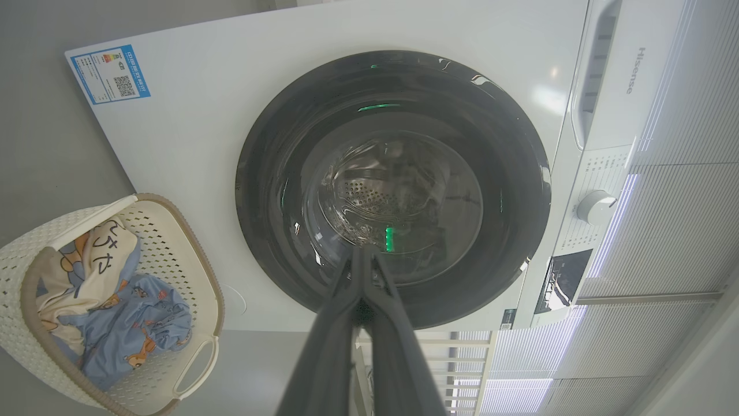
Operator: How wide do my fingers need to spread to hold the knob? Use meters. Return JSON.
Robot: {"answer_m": 0.052}
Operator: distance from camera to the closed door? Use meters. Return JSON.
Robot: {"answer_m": 0.389}
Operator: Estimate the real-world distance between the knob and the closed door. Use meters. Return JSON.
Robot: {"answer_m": 0.493}
